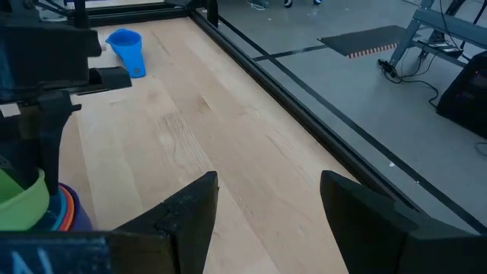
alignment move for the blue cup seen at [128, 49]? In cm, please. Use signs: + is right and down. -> (-22.6, -5.1)
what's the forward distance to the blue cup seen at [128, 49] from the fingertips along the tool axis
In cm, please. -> 38.3
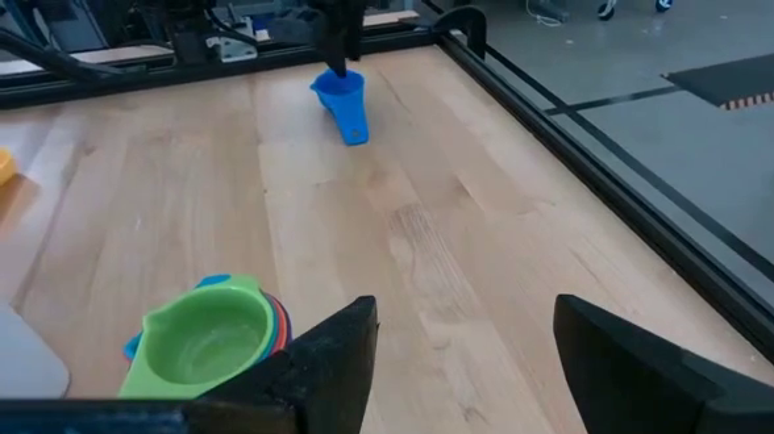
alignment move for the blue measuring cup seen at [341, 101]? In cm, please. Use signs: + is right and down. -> (-10.6, -3.2)
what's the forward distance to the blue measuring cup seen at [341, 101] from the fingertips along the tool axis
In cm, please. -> 41.9
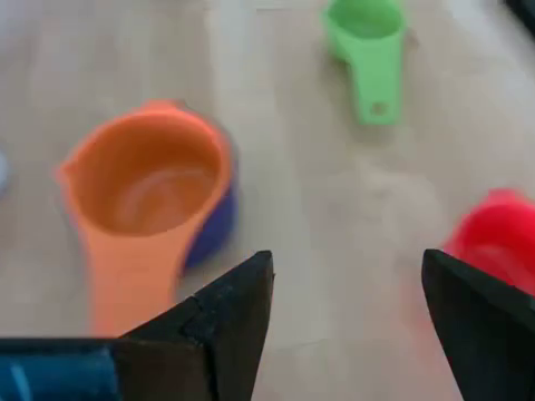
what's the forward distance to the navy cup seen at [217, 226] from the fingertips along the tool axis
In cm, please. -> 8.5
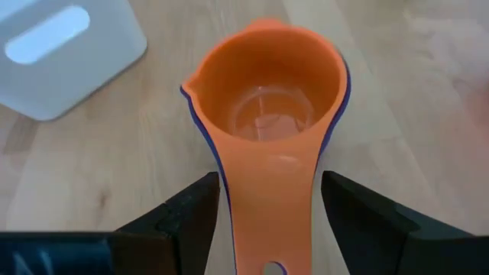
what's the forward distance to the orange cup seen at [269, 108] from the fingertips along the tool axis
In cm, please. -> 6.8
